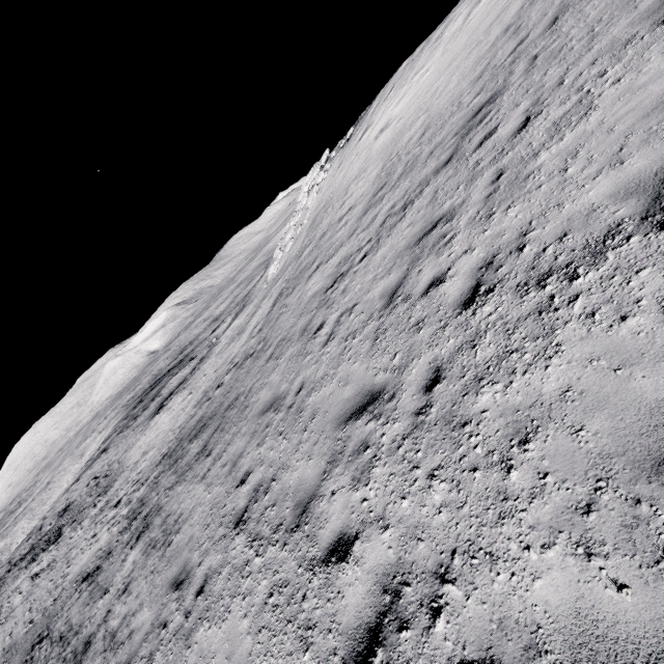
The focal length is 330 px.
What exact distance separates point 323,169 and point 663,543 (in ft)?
85.6

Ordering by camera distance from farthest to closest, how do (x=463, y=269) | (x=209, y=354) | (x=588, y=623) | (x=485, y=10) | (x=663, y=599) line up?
(x=209, y=354) → (x=485, y=10) → (x=463, y=269) → (x=588, y=623) → (x=663, y=599)

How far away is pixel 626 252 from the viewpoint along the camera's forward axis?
10.5ft

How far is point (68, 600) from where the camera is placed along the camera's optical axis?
14562 millimetres

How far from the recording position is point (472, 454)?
3293mm

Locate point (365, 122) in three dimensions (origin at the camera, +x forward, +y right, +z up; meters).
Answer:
(19.14, 1.94, 12.05)

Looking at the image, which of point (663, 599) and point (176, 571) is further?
point (176, 571)

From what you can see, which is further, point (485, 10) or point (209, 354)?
point (209, 354)

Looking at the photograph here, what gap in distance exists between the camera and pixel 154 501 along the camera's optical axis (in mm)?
13328

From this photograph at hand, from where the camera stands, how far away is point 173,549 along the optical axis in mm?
8539

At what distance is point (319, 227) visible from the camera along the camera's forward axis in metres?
17.2

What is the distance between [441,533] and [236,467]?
21.0 ft

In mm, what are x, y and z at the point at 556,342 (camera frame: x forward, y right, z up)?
(3246, 2196, -107)

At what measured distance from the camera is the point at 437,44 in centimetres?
1545

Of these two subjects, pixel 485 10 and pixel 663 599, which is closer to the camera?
pixel 663 599

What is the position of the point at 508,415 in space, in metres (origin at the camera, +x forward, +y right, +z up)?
(3.22, 1.72, -0.81)

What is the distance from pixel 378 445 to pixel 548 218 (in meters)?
3.73

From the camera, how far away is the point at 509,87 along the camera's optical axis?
7.83 metres

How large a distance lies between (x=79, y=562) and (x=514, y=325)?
2400cm

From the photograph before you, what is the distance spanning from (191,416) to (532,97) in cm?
1871

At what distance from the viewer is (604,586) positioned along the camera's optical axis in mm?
2070

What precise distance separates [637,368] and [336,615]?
3.69m

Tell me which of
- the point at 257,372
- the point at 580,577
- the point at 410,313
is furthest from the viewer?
the point at 257,372
